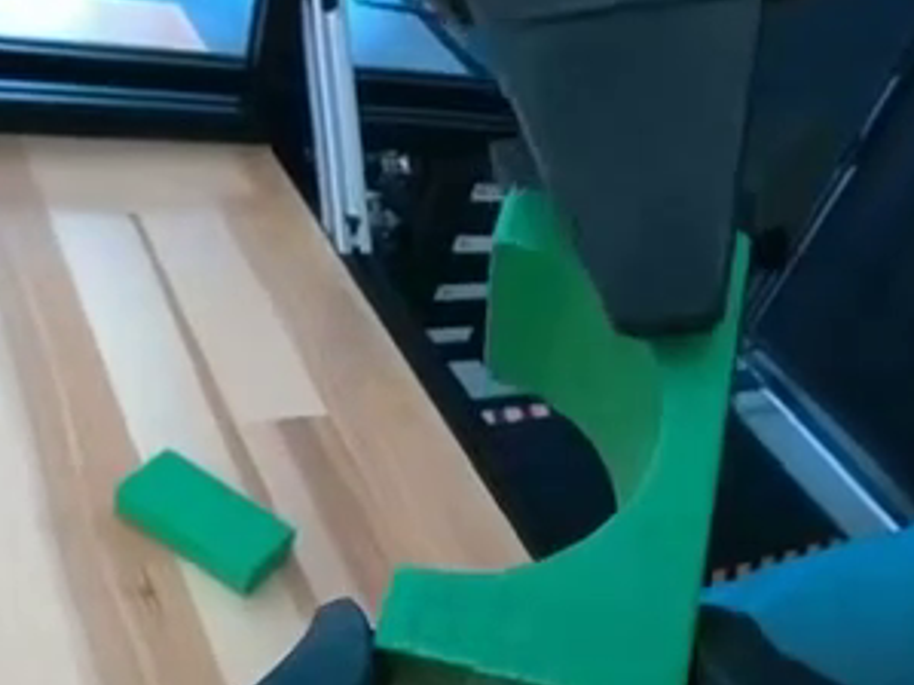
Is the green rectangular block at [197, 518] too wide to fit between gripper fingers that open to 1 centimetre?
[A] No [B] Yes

[B]

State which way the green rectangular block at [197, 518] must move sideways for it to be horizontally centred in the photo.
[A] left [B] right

[B]

